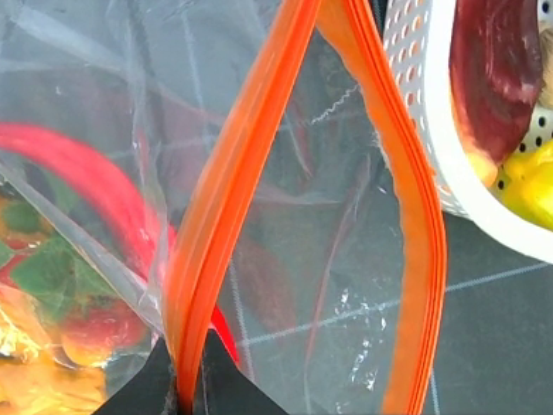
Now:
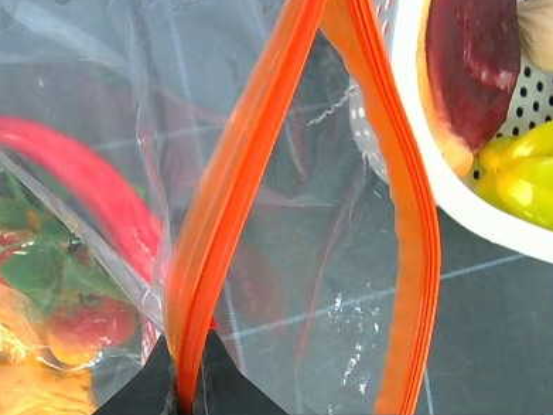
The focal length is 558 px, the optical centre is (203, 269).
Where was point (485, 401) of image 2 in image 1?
[493, 413]
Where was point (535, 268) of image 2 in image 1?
[543, 281]
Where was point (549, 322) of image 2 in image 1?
out of view
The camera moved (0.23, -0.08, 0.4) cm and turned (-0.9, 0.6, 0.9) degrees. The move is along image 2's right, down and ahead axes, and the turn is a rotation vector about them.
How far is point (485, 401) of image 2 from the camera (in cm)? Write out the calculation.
Same point in image 1: (493, 413)
Lens distortion: small
Corrected for the turn = (493, 413) rotated by (0.9, -0.6, -0.9) degrees = (487, 398)
Parallax in y = 398 - 401 = -3 px, too small to triangulate
Depth ≈ 33.6 cm
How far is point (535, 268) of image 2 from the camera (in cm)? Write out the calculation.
Same point in image 1: (543, 281)
Lens distortion: small
Corrected for the turn = (543, 281) rotated by (0.9, -0.6, -0.9) degrees = (535, 267)
Parallax in y = 267 - 268 = -1 px, too small to triangulate
Depth ≈ 33.7 cm
